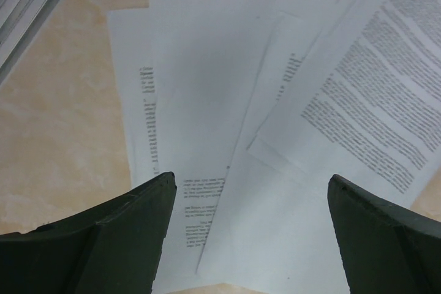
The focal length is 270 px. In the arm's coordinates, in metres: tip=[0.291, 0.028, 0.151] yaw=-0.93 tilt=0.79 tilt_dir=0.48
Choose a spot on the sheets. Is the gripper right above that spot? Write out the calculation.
Sheets: at (248, 203)
Going straight down, the gripper lands at: (228, 153)
Gap right in the picture ≈ 0.021 m
Gap up in the picture ≈ -0.054 m
Picture right, in the arm's axes = (cos(yaw), sin(yaw)) = (cos(-0.93), sin(-0.93)) = (0.598, -0.802)
Picture up, in the arm's axes = (-sin(yaw), cos(yaw)) = (0.802, 0.598)
Move = gap right × picture right + gap up × picture up = 0.021 × (0.598, -0.802) + (-0.054) × (0.802, 0.598) = (-0.031, -0.049) m
Goal = tip + move = (0.291, 0.028) + (-0.031, -0.049) = (0.260, -0.021) m
Distance to move = √((-0.031)² + (-0.049)²) = 0.058 m
Lined up (within 0.02 m)? 0.058 ≥ 0.02, so no
